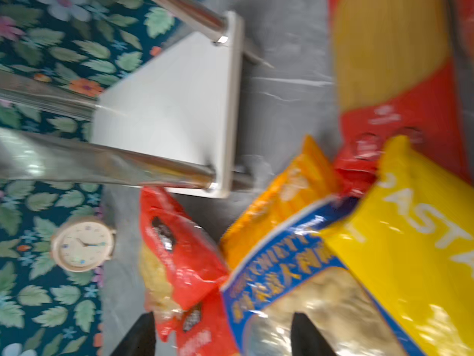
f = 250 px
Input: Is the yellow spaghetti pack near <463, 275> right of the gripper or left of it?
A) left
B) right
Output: B) right
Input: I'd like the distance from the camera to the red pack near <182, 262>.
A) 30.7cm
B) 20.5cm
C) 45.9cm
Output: A) 30.7cm
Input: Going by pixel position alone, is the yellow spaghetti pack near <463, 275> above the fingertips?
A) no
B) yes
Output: B) yes
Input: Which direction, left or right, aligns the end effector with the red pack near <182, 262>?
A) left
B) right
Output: A) left
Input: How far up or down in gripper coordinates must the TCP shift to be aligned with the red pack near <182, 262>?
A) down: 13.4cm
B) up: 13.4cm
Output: A) down: 13.4cm
